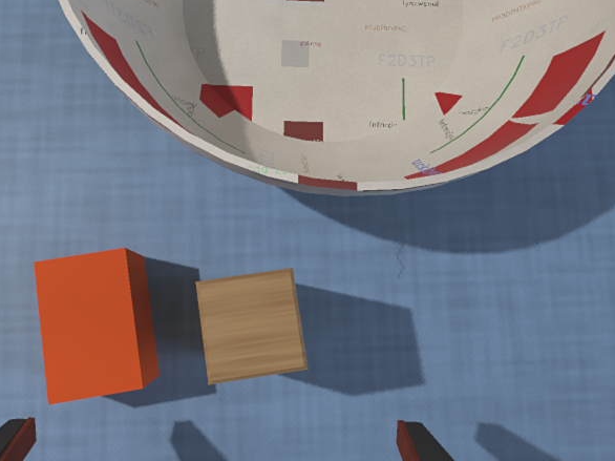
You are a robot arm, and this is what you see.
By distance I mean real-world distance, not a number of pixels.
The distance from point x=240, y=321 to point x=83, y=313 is 2.0 inches.
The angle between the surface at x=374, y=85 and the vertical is 90 degrees.
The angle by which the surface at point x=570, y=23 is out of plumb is 22 degrees.
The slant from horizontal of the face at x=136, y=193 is 0 degrees.
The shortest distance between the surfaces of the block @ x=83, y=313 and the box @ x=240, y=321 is 0.7 inches.
